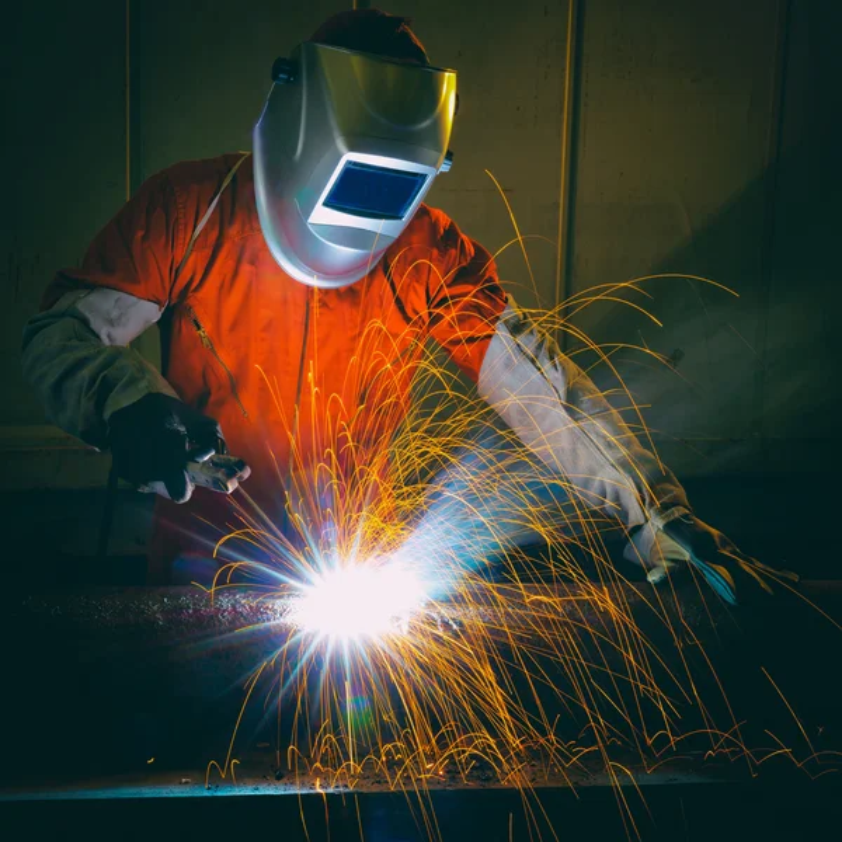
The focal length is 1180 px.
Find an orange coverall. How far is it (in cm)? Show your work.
Position in the image: (282, 329)
Edges: (42, 303), (484, 350)
Size in pixels = √((484 − 42)² + (350 − 303)²) = 444 px
Actual size ≈ 65.1 cm
Depth = focal length × actual size / size in pixels = 1180 × 65.1 / 444 = 173.0 cm
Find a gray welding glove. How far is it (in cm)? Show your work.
Position in the image: (702, 557)
Edges: (636, 533), (796, 581)
Size in pixels = √((796 − 636)² + (581 − 533)²) = 167 px
Actual size ≈ 22.1 cm
Depth = focal length × actual size / size in pixels = 1180 × 22.1 / 167 = 156.2 cm
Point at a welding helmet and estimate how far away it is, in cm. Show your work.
Position in the image: (347, 157)
Edges: (296, 278), (386, 59)
Size in pixels = √((386 − 296)² + (278 − 59)²) = 237 px
Actual size ≈ 31.4 cm
Depth = focal length × actual size / size in pixels = 1180 × 31.4 / 237 = 156.3 cm
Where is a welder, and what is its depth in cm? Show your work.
Position in the image: (316, 308)
Edges: (97, 240), (754, 566)
Size in pixels = √((754 − 97)² + (566 − 240)²) = 733 px
Actual size ≈ 103.0 cm
Depth = focal length × actual size / size in pixels = 1180 × 103.0 / 733 = 165.8 cm
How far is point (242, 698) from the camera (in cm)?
140.6
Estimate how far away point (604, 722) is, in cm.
143.8
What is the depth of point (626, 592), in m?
1.471
